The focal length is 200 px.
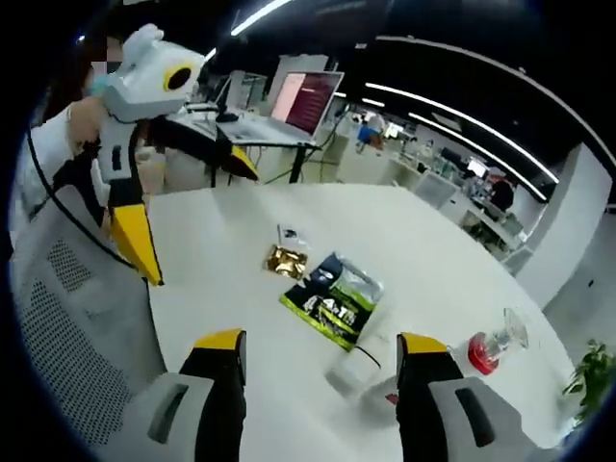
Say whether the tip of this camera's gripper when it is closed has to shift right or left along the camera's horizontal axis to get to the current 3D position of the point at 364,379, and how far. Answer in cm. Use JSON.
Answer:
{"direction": "right", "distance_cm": 3.7}

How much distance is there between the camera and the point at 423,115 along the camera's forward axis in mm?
4110

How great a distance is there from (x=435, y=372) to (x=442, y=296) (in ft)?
1.287

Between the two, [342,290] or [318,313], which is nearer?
[318,313]

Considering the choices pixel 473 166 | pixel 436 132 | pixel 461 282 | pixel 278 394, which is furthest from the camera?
pixel 436 132

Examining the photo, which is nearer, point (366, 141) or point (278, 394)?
point (278, 394)

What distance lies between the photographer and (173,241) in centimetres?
28.2

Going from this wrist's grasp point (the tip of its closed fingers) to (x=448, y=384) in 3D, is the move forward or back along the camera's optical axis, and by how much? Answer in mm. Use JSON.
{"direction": "back", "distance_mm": 76}

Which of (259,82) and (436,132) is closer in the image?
(259,82)

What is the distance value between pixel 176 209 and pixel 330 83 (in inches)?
21.20

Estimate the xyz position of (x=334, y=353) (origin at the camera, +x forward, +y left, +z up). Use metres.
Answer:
(0.224, -0.019, -0.139)

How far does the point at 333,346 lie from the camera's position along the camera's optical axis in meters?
0.233

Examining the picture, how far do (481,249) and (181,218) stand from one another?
1.139 meters

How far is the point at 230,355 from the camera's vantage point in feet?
0.244

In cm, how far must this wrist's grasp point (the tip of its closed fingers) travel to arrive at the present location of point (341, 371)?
10.5

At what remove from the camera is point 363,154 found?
8.686ft

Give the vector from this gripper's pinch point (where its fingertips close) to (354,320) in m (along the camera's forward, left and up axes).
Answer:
(0.142, -0.039, -0.057)

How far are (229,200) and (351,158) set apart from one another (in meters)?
2.730

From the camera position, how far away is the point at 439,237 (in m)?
0.655

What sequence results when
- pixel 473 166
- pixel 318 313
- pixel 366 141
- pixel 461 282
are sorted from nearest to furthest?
pixel 318 313, pixel 461 282, pixel 366 141, pixel 473 166

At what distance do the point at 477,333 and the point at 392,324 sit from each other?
0.150 metres

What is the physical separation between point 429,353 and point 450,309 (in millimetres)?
368

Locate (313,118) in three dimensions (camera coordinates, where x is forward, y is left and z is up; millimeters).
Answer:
(545, 18, 372)

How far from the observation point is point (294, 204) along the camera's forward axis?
49.9 centimetres

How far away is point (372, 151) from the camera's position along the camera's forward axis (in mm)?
2528

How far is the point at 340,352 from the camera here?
227mm

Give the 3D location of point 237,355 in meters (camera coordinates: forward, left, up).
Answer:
(0.075, 0.036, -0.051)
